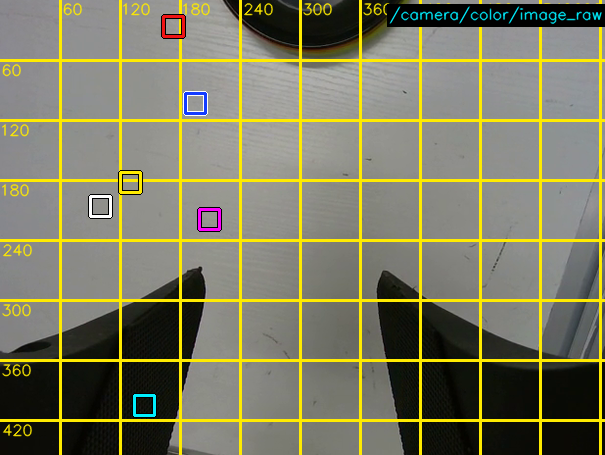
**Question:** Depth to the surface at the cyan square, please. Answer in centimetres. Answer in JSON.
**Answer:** {"result_cm": 9.4}

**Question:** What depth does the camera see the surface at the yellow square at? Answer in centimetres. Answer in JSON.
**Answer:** {"result_cm": 33.6}

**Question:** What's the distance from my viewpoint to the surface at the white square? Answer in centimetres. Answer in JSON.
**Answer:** {"result_cm": 34.4}

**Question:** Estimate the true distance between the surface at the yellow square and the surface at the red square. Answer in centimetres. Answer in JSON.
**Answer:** {"result_cm": 13.3}

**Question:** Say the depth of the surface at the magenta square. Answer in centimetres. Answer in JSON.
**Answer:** {"result_cm": 33.4}

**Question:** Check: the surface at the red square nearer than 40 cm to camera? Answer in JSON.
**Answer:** {"result": true}

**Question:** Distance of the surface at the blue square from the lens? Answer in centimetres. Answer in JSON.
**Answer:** {"result_cm": 31.7}

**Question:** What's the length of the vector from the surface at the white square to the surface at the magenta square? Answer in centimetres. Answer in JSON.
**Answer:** {"result_cm": 10.2}

